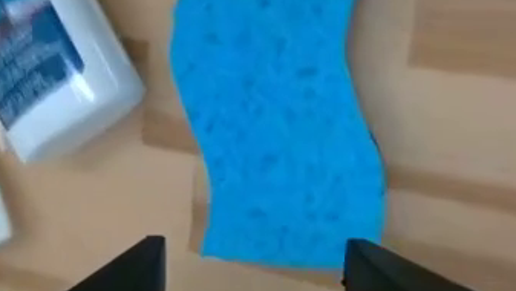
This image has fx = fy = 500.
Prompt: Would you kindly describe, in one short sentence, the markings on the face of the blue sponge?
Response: The blue sponge is dotted with small, darker blue spots.

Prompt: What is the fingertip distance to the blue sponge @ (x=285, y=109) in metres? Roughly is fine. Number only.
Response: 0.08

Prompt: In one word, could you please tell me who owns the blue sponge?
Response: Unknown

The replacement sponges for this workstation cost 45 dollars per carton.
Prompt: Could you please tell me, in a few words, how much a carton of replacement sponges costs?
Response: 45 dollars

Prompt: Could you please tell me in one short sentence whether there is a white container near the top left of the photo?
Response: Yes, there is a white container near the top left.

